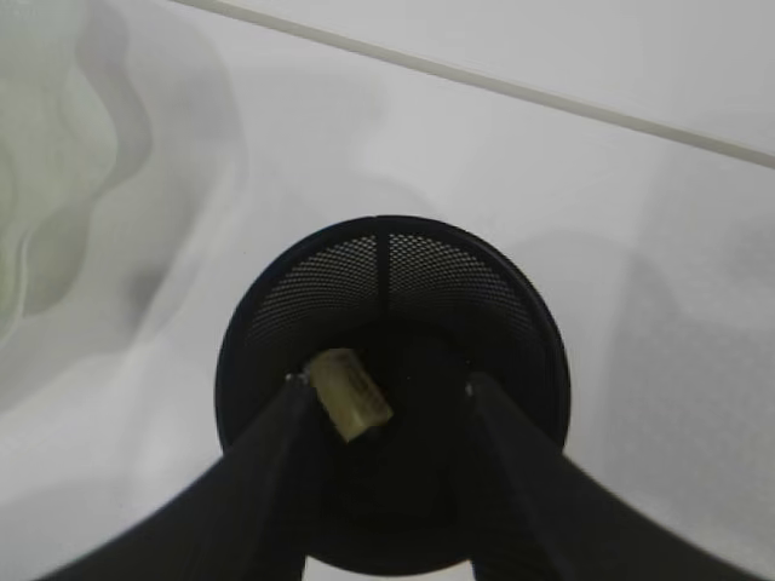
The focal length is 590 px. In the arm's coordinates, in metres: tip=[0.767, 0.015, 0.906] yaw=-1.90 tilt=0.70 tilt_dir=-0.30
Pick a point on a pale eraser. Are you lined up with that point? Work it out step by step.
Pale eraser: pixel (350, 391)
Where the gripper would land if lowered vertically: (388, 410)
Offset right in the image ≈ -0.014 m
Offset up in the image ≈ 0.007 m
Image right, in the arm's axes = (cos(yaw), sin(yaw)) = (cos(-1.90), sin(-1.90)) = (-0.323, -0.946)
Image up, in the arm's axes = (-sin(yaw), cos(yaw)) = (0.946, -0.323)
Move = offset right * image right + offset up * image up = -0.014 * (-0.323, -0.946) + 0.007 * (0.946, -0.323) = (0.011, 0.011) m
Goal = tip + move = (0.767, 0.015) + (0.011, 0.011) = (0.778, 0.026) m
Length of the move = sqrt(0.011^2 + 0.011^2) = 0.016 m
Lined up (within 0.02 m)? 0.016 < 0.02, so yes
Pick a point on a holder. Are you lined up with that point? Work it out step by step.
Holder: pixel (388, 235)
Where the gripper would land if lowered vertically: (388, 410)
Offset right in the image ≈ 0.001 m
Offset up in the image ≈ 0.043 m
Image right, in the arm's axes = (cos(yaw), sin(yaw)) = (cos(-1.90), sin(-1.90)) = (-0.323, -0.946)
Image up, in the arm's axes = (-sin(yaw), cos(yaw)) = (0.946, -0.323)
Move = offset right * image right + offset up * image up = 0.001 * (-0.323, -0.946) + 0.043 * (0.946, -0.323) = (0.040, -0.015) m
Goal = tip + move = (0.767, 0.015) + (0.040, -0.015) = (0.807, 0.000) m
Length of the move = sqrt(0.040^2 + (-0.015)^2) = 0.043 m
Lined up (within 0.02 m)? 0.043 >= 0.02, so no
